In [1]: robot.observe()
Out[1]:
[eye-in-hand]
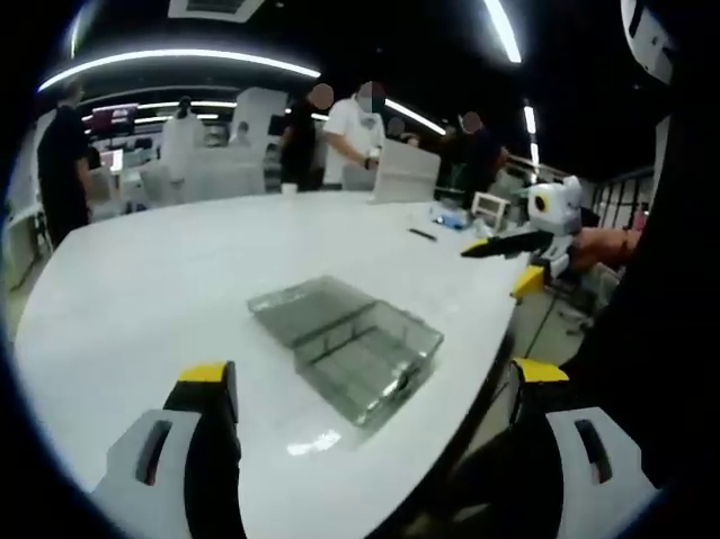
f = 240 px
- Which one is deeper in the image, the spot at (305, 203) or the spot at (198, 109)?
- the spot at (198, 109)
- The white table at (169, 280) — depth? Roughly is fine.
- 365 millimetres
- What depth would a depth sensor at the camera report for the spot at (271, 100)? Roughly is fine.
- 3793 millimetres
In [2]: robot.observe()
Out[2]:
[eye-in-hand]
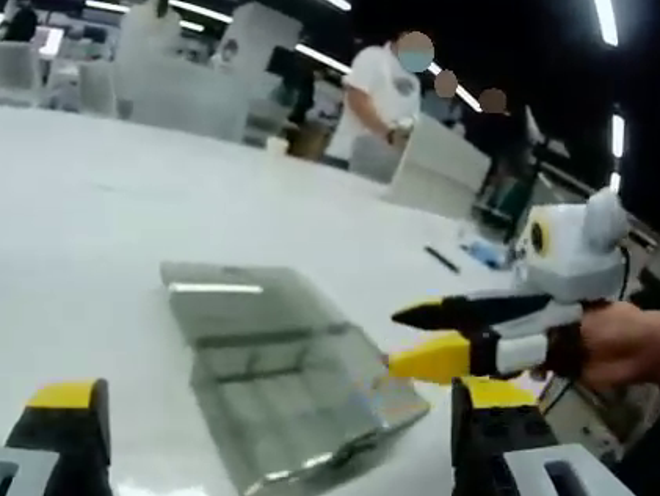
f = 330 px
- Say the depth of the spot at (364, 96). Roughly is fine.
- 1545 millimetres
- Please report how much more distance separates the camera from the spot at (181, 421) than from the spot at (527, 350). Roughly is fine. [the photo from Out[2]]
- 38 millimetres
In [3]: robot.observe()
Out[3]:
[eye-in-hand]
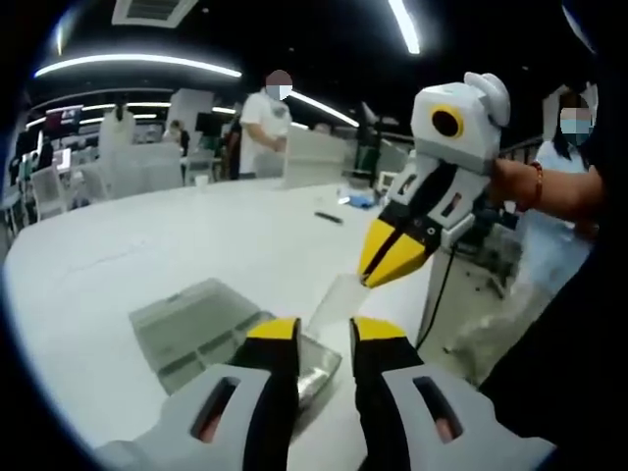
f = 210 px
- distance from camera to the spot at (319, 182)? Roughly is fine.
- 1473 millimetres
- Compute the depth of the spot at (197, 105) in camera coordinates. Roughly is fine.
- 3452 millimetres
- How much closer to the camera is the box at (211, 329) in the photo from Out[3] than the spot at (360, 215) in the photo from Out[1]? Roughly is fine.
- 774 millimetres
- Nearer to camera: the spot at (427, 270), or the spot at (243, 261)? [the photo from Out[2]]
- the spot at (243, 261)
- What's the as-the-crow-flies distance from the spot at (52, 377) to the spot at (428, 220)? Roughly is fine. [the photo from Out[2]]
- 1264 millimetres
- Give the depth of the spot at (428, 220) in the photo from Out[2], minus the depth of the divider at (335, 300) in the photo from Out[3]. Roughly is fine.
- 1129 millimetres
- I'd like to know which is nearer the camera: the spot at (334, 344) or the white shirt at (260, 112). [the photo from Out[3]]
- the spot at (334, 344)
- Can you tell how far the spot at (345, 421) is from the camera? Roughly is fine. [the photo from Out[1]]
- 218 millimetres
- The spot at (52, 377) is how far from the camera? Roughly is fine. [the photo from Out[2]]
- 163 millimetres
